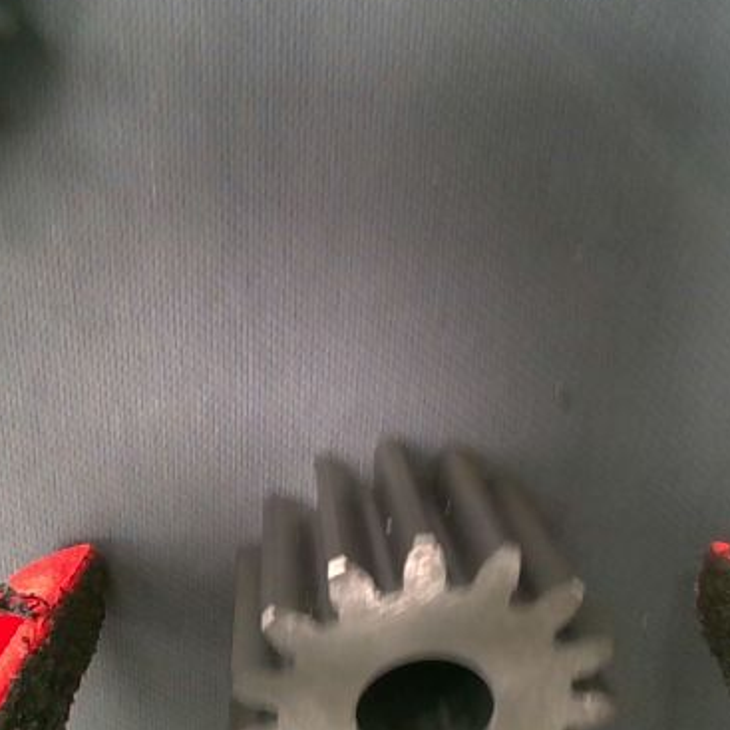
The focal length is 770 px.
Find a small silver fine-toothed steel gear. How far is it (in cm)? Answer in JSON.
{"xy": [349, 647], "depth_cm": 7.8}
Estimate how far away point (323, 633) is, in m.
0.08
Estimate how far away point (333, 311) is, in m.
0.09
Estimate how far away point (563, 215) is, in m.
0.09
